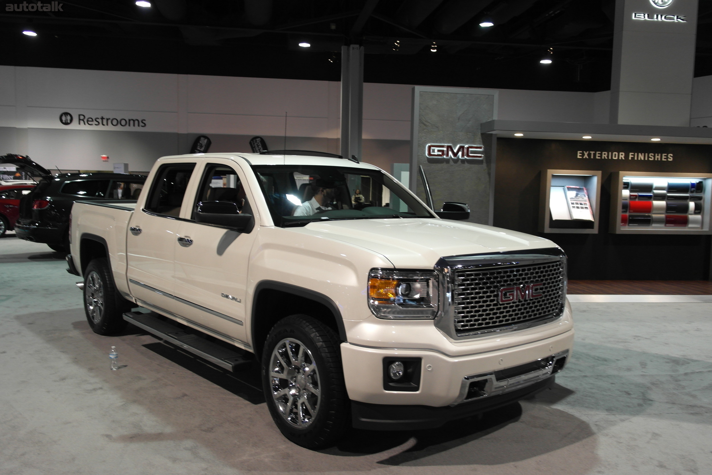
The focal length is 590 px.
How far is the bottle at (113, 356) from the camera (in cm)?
512.8
